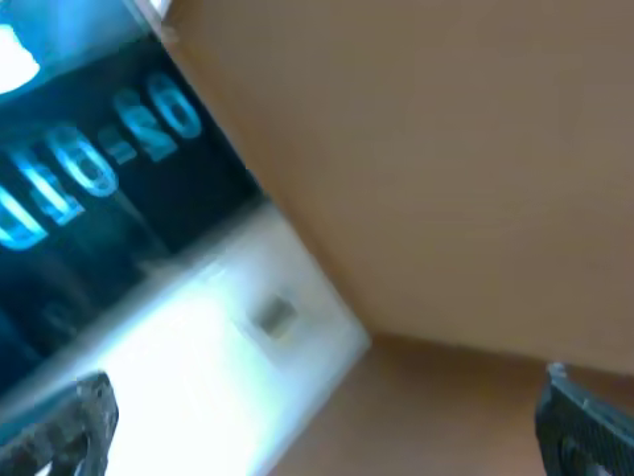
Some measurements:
> Depth of the spot at pixel (518, 20) from the viewer?
a) 0.395 metres b) 0.220 metres
a
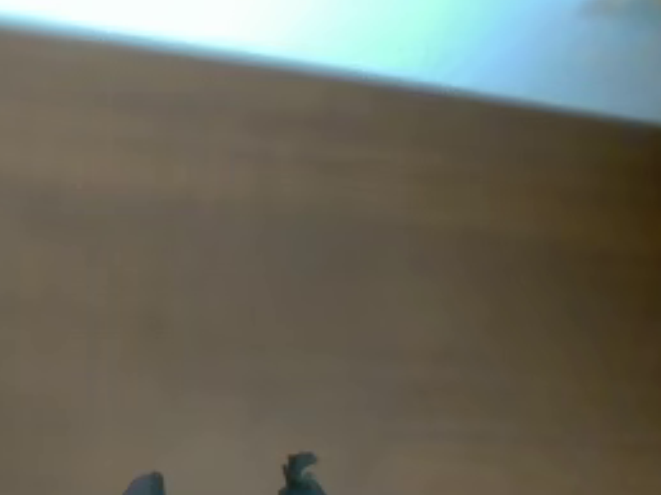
> Depth of the spot at pixel (246, 330) from the viewer?
a) 2.133 metres b) 3.946 metres c) 1.153 metres d) 0.623 metres
d
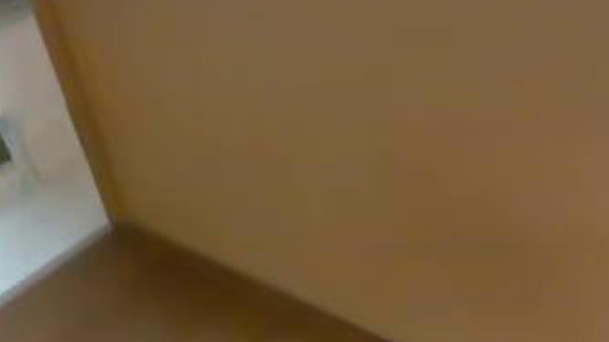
> Depth of the spot at pixel (260, 308) from the viewer?
a) 1.448 metres b) 0.794 metres
b
